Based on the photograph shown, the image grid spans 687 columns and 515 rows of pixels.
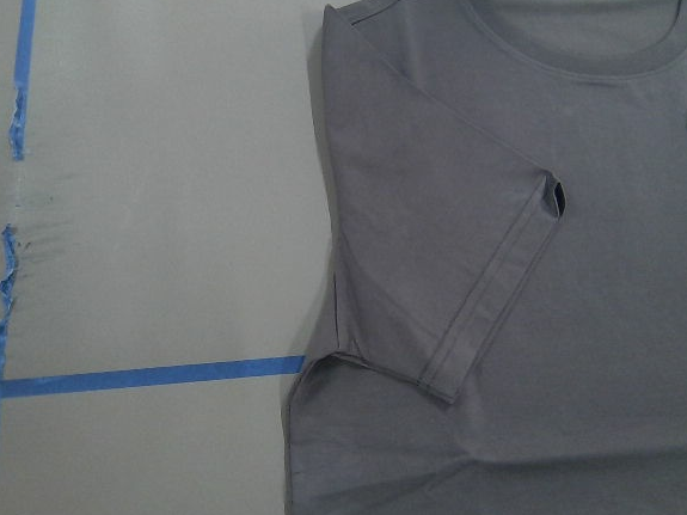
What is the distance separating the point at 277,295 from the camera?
1.116 ft

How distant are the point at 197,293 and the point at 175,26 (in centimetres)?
19.7

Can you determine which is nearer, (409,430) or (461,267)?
(409,430)

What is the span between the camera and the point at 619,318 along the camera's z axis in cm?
34.9

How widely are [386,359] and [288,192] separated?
0.124 metres

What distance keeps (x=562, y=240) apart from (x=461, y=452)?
0.497ft

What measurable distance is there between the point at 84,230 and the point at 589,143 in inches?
13.48

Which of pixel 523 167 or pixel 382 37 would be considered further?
pixel 382 37

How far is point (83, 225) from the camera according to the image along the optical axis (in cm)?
34.6

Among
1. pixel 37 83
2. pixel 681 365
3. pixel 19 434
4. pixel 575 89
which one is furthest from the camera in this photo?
pixel 575 89

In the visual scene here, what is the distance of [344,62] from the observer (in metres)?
0.395

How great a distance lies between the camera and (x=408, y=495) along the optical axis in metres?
0.308

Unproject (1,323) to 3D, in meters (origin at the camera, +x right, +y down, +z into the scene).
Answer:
(-0.200, 0.039, 0.323)

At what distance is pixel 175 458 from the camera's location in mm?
306

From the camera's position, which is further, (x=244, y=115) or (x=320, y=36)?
(x=320, y=36)

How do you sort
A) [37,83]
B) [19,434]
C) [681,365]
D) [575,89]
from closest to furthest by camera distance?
[19,434]
[681,365]
[37,83]
[575,89]

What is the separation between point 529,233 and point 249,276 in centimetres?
18.3

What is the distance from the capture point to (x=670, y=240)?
0.370m

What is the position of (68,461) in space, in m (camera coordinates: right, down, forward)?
(-0.151, 0.112, 0.302)

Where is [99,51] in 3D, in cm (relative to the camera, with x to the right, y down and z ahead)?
(-16.9, -14.2, 38.5)

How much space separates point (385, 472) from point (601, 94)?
11.98 inches

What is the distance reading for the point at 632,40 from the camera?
42.4 centimetres

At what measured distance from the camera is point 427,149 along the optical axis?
1.242 feet
